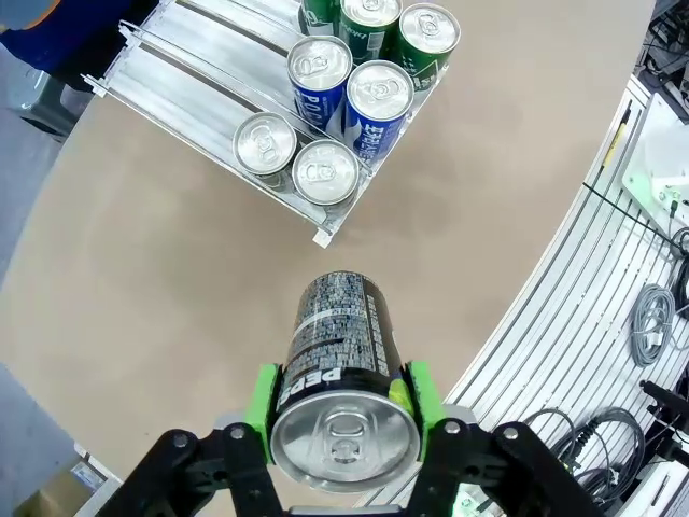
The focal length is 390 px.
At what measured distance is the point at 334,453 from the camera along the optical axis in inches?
4.62

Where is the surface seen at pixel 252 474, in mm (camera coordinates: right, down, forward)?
(-23, 53, 85)

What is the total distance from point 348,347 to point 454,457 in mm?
55

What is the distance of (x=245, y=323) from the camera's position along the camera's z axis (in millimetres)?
426

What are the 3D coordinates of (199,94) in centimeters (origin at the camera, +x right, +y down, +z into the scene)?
(-17.2, -19.8, 40.8)

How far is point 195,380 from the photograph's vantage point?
1.403 feet

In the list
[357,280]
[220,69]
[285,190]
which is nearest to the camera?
[357,280]

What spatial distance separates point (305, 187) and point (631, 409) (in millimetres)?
745

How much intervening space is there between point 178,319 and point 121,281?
0.090m

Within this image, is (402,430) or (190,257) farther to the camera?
(190,257)

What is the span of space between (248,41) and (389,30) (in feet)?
0.680

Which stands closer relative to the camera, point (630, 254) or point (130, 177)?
point (130, 177)

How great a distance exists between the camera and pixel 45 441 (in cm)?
128.5

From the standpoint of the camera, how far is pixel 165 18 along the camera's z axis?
1.315 feet

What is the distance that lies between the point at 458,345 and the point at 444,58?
1.005ft

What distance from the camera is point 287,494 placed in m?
0.435

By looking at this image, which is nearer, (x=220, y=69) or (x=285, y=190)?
(x=285, y=190)

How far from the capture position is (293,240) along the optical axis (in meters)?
0.423

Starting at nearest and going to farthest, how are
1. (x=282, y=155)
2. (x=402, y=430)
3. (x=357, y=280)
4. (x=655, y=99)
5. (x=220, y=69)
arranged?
(x=402, y=430) < (x=357, y=280) < (x=282, y=155) < (x=220, y=69) < (x=655, y=99)

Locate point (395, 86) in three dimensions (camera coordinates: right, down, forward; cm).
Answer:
(3.9, -13.5, 27.8)

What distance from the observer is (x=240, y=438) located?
0.099m

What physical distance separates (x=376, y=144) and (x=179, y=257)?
0.255 meters

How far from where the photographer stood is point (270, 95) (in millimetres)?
409
